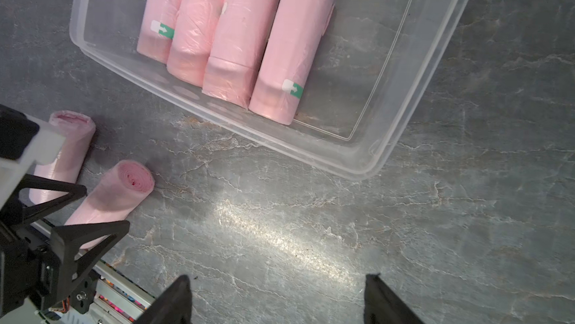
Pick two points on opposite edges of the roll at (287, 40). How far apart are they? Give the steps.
True size ~ 4.3 cm
Edges: (270, 35), (317, 49)
Size in pixels = sqrt((317 - 270)**2 + (49 - 35)**2) = 49 px
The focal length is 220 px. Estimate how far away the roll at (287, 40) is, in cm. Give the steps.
Distance = focal length * true size / size in pixels = 220 * 4.3 / 49 = 19.3 cm
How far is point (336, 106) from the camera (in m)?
0.232
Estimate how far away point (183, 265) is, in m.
0.301
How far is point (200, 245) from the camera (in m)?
0.291
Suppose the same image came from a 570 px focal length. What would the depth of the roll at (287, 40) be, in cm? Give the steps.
Distance = focal length * true size / size in pixels = 570 * 4.3 / 49 = 50.0 cm
